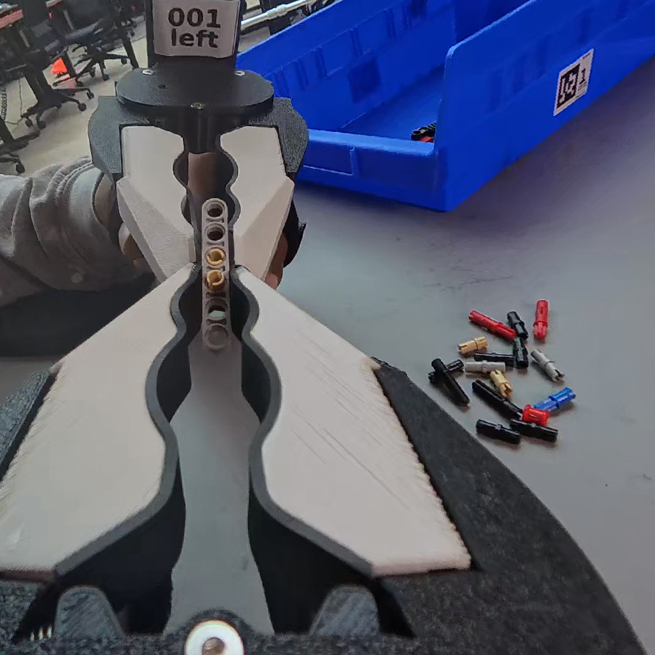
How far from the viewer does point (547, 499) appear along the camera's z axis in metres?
0.204

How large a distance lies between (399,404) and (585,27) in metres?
0.375

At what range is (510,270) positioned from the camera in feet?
0.998

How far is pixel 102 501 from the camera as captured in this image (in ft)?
0.217

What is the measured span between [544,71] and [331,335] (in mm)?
326

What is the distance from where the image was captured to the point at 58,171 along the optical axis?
1.018ft

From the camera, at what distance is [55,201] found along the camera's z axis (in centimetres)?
30.5

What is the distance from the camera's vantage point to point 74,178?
305 millimetres

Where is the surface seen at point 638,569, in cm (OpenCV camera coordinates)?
(9.1, 7.4, 18.3)

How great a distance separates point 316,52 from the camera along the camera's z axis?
0.460 m

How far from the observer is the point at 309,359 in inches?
3.94

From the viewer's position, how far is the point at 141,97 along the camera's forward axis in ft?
0.685

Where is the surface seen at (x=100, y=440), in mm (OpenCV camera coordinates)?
(-36, 18, 75)

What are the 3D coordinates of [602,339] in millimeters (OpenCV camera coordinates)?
(114, 5, 256)
